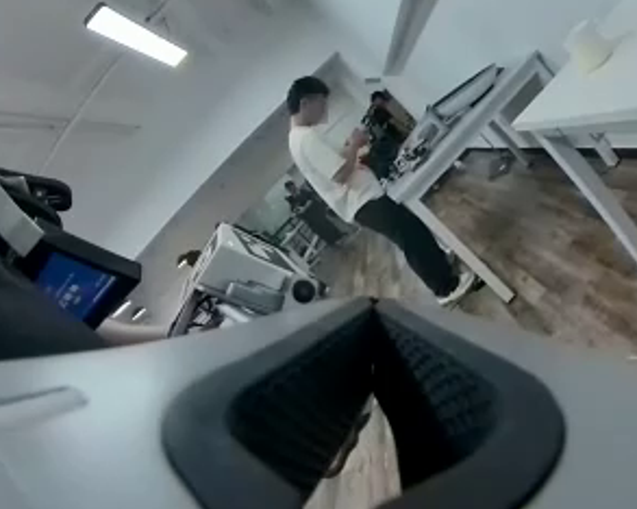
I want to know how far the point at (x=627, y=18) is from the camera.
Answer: 0.42 m
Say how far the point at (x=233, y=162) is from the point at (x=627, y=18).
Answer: 4.24 m
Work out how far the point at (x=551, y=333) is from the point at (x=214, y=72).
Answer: 4.17 m
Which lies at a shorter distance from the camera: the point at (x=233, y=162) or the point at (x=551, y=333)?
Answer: the point at (x=551, y=333)
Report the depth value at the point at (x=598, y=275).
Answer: 1.01 m
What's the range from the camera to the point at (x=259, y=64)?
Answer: 3.49 m
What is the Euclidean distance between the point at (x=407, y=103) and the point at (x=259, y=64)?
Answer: 1.88 m
